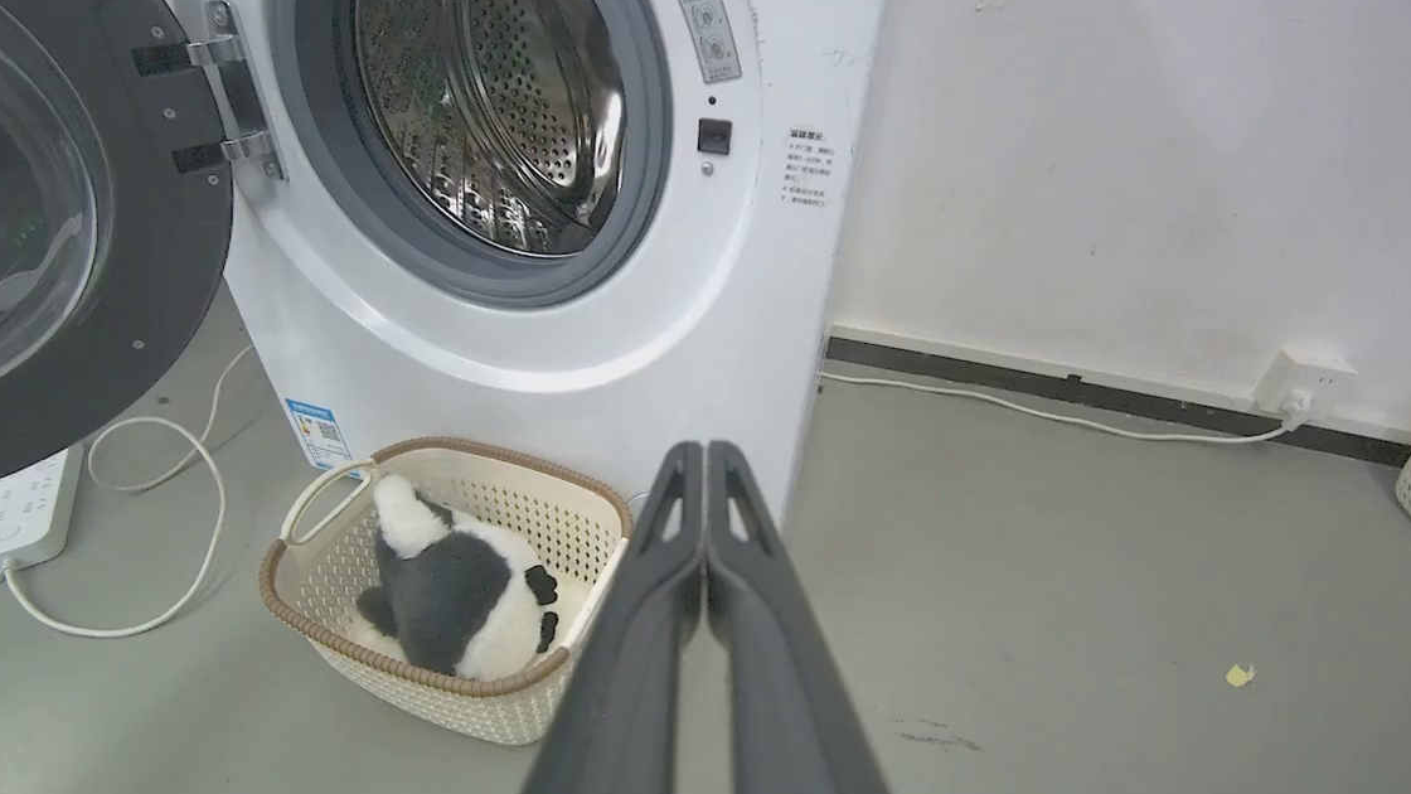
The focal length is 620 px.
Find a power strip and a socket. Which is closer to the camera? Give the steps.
Power strip: at (23, 513), depth ≈ 73.3 cm
Socket: at (1305, 371), depth ≈ 85.6 cm
Compare the depths: 73.3 < 85.6
Closer: power strip
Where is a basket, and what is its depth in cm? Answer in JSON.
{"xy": [517, 490], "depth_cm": 66.9}
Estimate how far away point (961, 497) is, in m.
0.86
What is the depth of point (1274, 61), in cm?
69.5
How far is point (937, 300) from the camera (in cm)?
99.3
